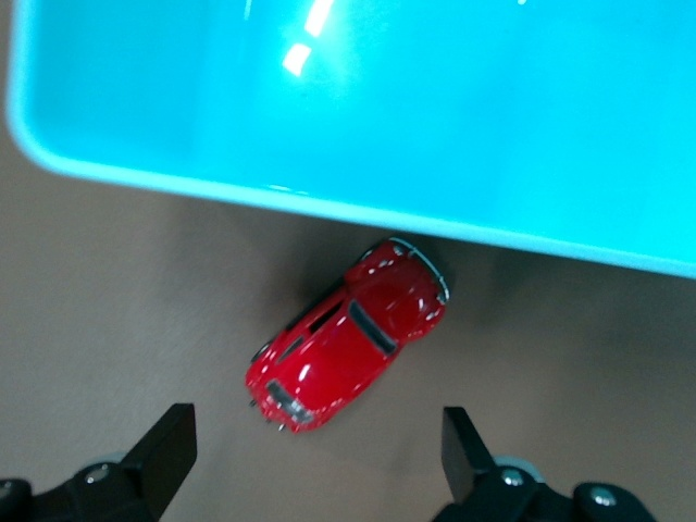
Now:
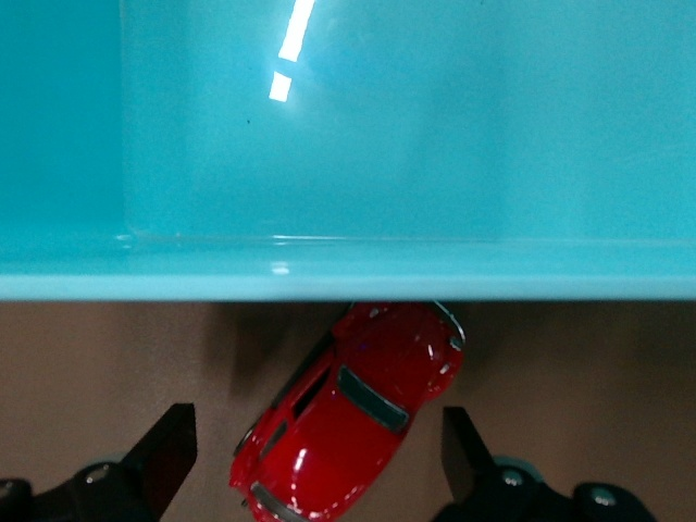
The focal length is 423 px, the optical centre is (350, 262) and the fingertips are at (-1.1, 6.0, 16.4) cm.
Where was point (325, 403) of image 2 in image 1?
[335, 326]
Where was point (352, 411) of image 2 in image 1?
[357, 333]
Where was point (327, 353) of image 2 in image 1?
[341, 291]
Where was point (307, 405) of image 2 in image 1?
[321, 326]
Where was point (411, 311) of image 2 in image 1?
[410, 268]
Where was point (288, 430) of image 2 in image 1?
[303, 343]
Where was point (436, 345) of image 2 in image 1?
[426, 298]
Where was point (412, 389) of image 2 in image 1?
[402, 328]
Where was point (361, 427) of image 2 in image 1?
[361, 348]
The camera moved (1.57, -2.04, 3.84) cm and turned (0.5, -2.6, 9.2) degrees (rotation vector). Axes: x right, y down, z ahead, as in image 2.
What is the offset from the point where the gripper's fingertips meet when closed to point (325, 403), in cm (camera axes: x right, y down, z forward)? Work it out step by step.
Match in image 1: (335, 326)
Lens distortion: small
Corrected for the turn = (335, 326) rotated by (-0.5, 2.6, -9.2) degrees = (365, 330)
Parallax in y = 330 - 403 = -73 px
Pixels from centre = 330 - 262 = 68 px
Depth = (focal length · move down - pixels from centre · move ahead) / parallax = (423 · (-2.04) - 68 · 3.84) / (-73) = (-862.92 - 261.12) / (-73) = -1124.04 / (-73) = 15.4 cm
Right of the camera = (x - centre x) · depth / focal length = (325 - 350) · 15.4 / 423 = -0.9 cm
Down from the camera = (y - centre y) · depth / focal length = (403 - 262) · 15.4 / 423 = 5.1 cm
Offset = (right, down, depth) - fingertips = (-0.9, 5.1, 15.4) - (-1.1, 6.0, 16.4) = (0.2, -0.9, -1.0) cm
Would the fingertips close on that exact spot? yes
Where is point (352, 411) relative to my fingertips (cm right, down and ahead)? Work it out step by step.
Match in image 1: (357, 333)
Lens distortion: small
Corrected for the turn = (357, 333) rotated by (-0.5, 2.6, -9.2) degrees = (388, 333)
Parallax in y = 333 - 411 = -78 px
Pixels from centre = 333 - 262 = 71 px
Depth = (focal length · move down - pixels from centre · move ahead) / parallax = (423 · (-2.04) - 71 · 3.84) / (-78) = (-862.92 - 272.64) / (-78) = -1135.56 / (-78) = 14.6 cm
Right of the camera = (x - centre x) · depth / focal length = (352 - 350) · 14.6 / 423 = 0.1 cm
Down from the camera = (y - centre y) · depth / focal length = (411 - 262) · 14.6 / 423 = 5.1 cm
Offset = (right, down, depth) - fingertips = (0.1, 5.1, 14.6) - (-1.1, 6.0, 16.4) = (1.2, -0.9, -1.8) cm
Would the fingertips close on that exact spot? yes
